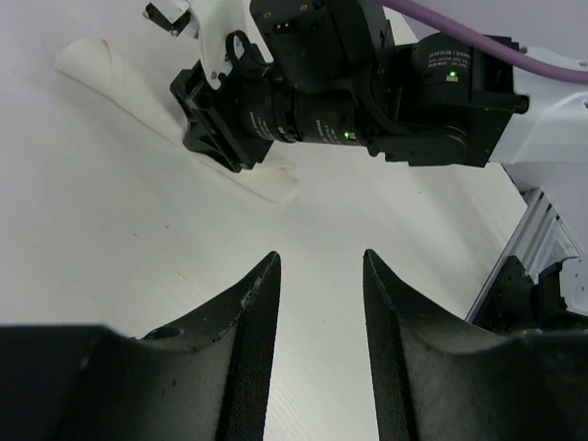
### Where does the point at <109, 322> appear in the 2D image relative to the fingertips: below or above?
below

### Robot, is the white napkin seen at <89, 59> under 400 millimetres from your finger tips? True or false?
true

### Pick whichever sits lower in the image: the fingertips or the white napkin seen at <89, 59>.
the fingertips

